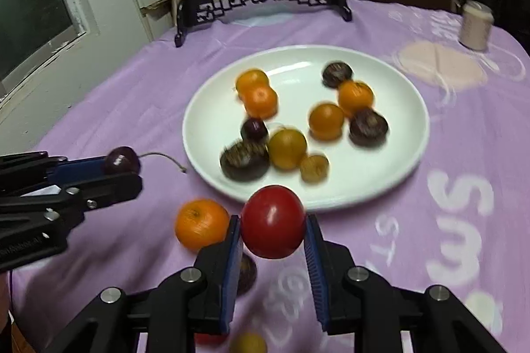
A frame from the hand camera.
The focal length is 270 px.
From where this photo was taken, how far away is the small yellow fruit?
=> ~14.0 centimeters
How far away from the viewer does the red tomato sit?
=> ~10.8 centimeters
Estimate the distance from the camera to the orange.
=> ~19.6 centimeters
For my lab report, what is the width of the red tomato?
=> ~2.7 centimeters
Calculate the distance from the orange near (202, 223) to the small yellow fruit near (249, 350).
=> ~9.9 centimeters
